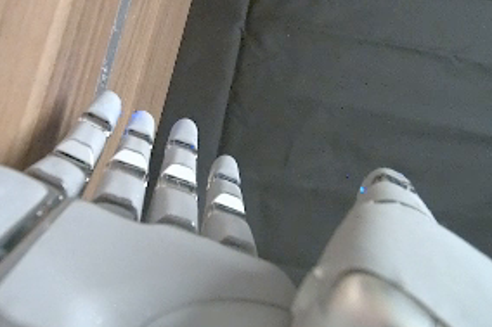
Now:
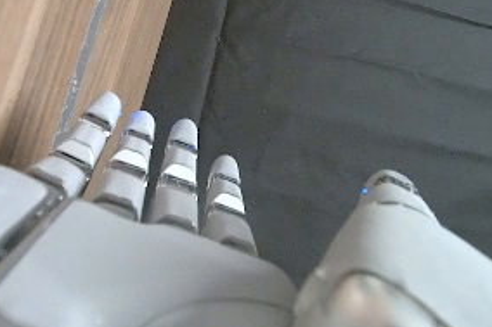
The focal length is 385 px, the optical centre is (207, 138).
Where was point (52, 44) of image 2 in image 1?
[83, 24]
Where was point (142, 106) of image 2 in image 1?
[167, 98]
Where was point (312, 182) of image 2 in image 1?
[345, 175]
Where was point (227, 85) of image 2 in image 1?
[253, 76]
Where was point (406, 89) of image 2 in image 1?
[442, 74]
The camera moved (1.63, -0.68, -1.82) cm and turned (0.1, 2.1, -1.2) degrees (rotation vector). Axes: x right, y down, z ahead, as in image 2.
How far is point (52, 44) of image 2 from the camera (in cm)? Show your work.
Match in image 1: (83, 24)
Lens distortion: small, but non-square pixels can throw off triangulation
Estimated depth ≈ 21.7 cm
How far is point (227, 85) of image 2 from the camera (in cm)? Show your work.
Match in image 1: (253, 76)
Lens distortion: small
Without the rotation = (253, 76) rotated by (-0.1, -2.1, 1.2) degrees = (240, 78)
Shift in x = 240 - 227 = 13 px
Pixels from centre = 240 - 207 = 33 px
Depth = (focal length * move right - pixels from centre * move ahead) / shift = (385 * 1.63 - 33 * (-1.82)) / 13 = (627.55 - (-60.06)) / 13 = 687.61 / 13 = 52.9 cm
